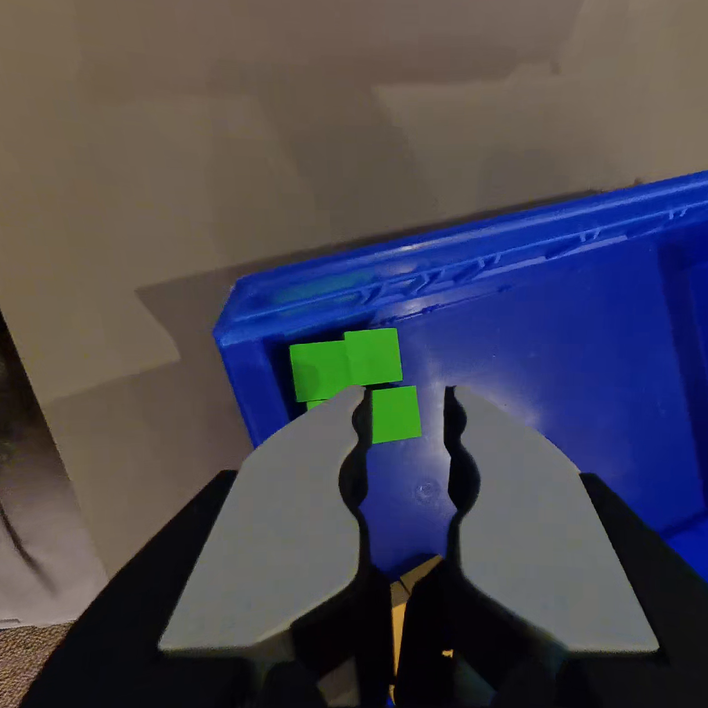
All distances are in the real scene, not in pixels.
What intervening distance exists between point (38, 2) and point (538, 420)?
0.29 metres

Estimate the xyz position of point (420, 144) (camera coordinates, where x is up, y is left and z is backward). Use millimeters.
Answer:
(106, -37, -259)

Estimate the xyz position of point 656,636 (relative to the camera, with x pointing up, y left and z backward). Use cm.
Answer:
(-3.9, -4.2, -5.5)

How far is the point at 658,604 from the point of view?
0.195 ft

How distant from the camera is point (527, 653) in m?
0.06

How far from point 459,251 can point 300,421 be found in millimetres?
86

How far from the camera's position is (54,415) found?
21.8cm

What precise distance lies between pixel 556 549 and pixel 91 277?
0.22 metres

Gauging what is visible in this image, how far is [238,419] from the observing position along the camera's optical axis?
230 millimetres

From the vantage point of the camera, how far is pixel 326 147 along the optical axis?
9.84 inches

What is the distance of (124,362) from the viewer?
22.5 cm

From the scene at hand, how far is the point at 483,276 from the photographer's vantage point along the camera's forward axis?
0.24 m

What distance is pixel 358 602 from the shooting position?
66mm

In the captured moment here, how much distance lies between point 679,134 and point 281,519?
0.34 m

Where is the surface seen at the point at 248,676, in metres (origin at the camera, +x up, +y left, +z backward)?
(-0.043, 0.014, -0.059)

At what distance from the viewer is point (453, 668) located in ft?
0.65
